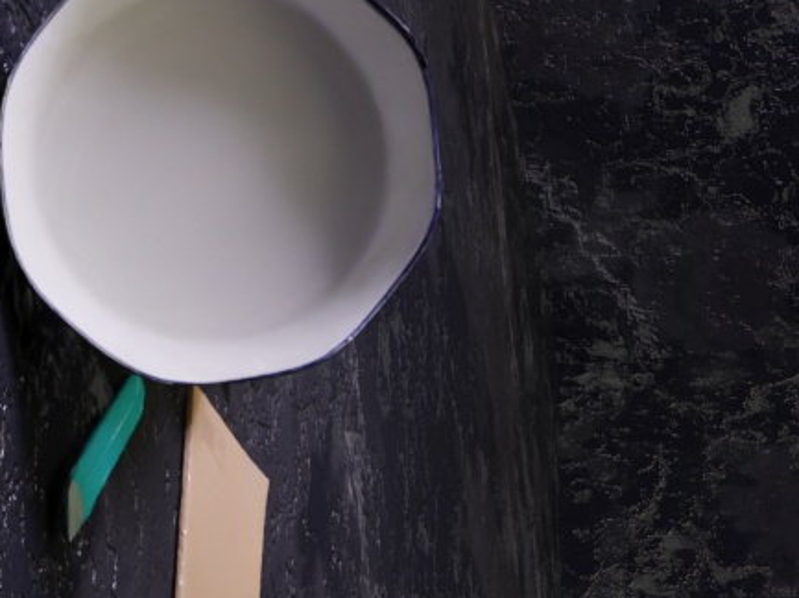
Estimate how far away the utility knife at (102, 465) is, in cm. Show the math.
Opposite edges: (144, 381), (65, 535)
Physical span across the line of sight ≈ 8.6 cm
Span in the image = √((144 − 65)² + (535 − 381)²) = 173 px
Focal length ≈ 1690 px
Distance from the camera = focal length × physical span / span in the image = 1690 × 8.6 / 173 = 84.0 cm
